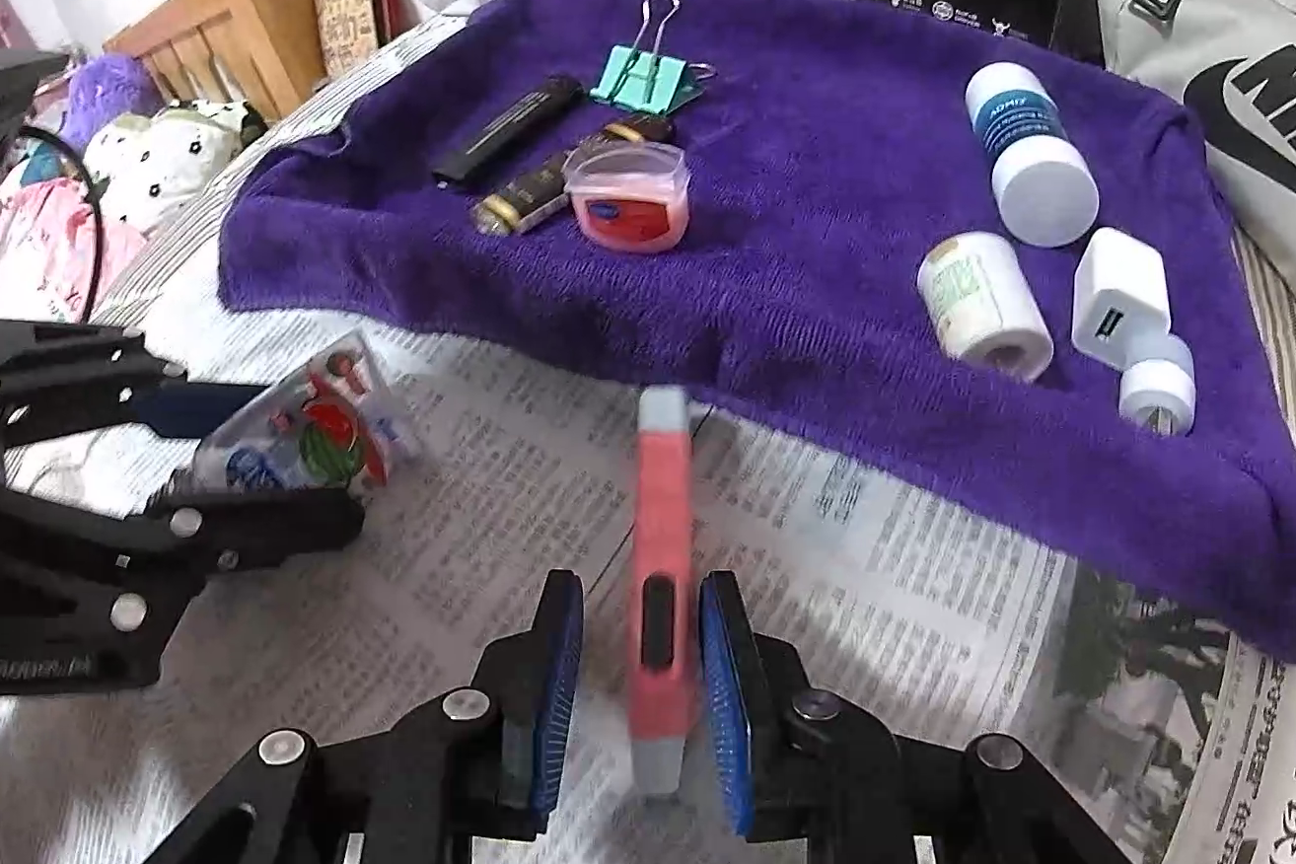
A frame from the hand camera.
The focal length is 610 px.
<question>To slide the pink pen seen at column 663, row 643 horizontally in the image until it touches the white charger seen at column 1122, row 296, which way does the pink pen seen at column 663, row 643 move, right or left?
a: right
b: left</question>
<answer>a</answer>
<question>Would denying that the pink pen seen at column 663, row 643 is to the left of the white charger seen at column 1122, row 296 be a mistake?
a: yes
b: no</question>
<answer>a</answer>
